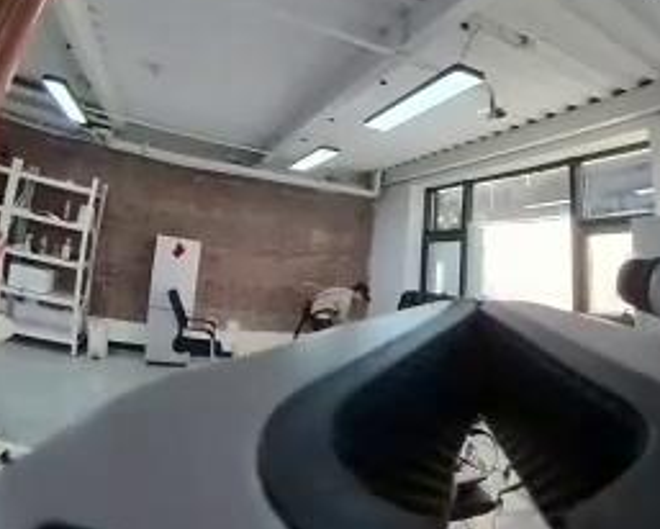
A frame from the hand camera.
- How far is the spot at (607, 224) from where the picture was taken (m)?
- about 2.92 m
- For this image, determine the depth of the spot at (460, 132). Answer in m.
- about 3.73 m
- Which sits closer to the camera, the spot at (530, 201) or the spot at (463, 265), in this frame?
- the spot at (530, 201)
